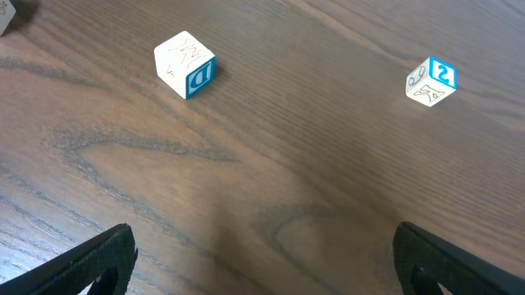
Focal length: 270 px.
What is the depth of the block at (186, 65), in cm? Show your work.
True size ≈ 4.1 cm
Edge pixels: (163, 42), (206, 85)
Apparent size = √((206 − 163)² + (85 − 42)²) = 61 px
Distance = focal length × true size ÷ apparent size = 270 × 4.1 ÷ 61 = 18.1 cm
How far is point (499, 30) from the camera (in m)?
0.363
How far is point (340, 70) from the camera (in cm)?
25.5
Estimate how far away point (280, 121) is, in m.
0.215
